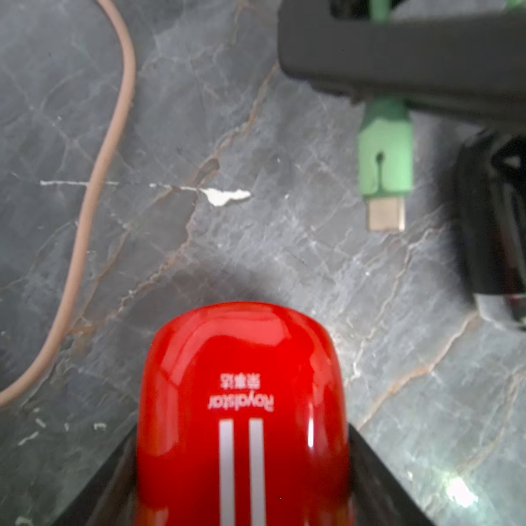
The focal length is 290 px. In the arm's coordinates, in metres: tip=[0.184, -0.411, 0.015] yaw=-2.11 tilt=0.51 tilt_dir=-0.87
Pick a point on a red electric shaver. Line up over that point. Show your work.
Red electric shaver: at (242, 399)
Where the gripper would land: (240, 420)
Gap right in the image ≈ -0.006 m
Gap up in the image ≈ 0.022 m
Image right, in the arm's axes = (cos(yaw), sin(yaw)) = (cos(-2.11), sin(-2.11)) = (-0.513, -0.858)
Image up, in the arm's axes = (-sin(yaw), cos(yaw)) = (0.858, -0.513)
Move = gap right × image right + gap up × image up = -0.006 × (-0.513, -0.858) + 0.022 × (0.858, -0.513) = (0.022, -0.006) m
Target = tip + move = (0.184, -0.411) + (0.022, -0.006) = (0.206, -0.417) m
Distance to move = √(0.022² + (-0.006)²) = 0.023 m
Lined up before moving (within 0.02 m)? 0.023 ≥ 0.02, so no
